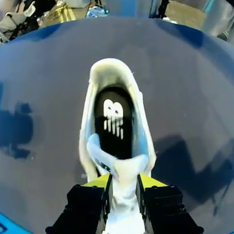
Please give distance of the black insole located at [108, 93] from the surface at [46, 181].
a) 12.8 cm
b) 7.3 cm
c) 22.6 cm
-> c) 22.6 cm
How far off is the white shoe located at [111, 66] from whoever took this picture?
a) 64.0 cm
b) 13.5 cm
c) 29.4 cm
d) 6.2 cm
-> b) 13.5 cm
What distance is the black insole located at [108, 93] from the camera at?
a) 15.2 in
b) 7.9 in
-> b) 7.9 in
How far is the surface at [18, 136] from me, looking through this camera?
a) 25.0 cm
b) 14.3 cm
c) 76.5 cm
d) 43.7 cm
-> a) 25.0 cm
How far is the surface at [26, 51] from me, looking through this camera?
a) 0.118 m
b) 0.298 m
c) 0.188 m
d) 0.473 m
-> b) 0.298 m
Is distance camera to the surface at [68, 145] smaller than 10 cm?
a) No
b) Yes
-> a) No
